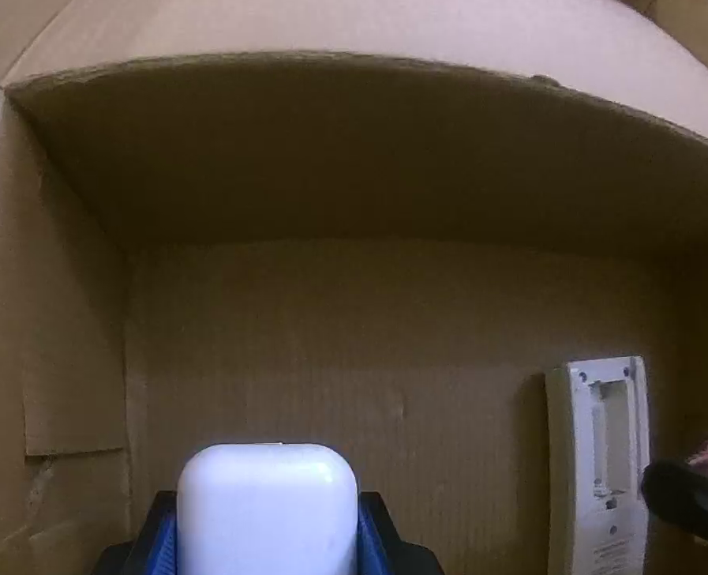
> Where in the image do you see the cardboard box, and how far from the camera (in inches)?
(37, 345), 3.8 inches
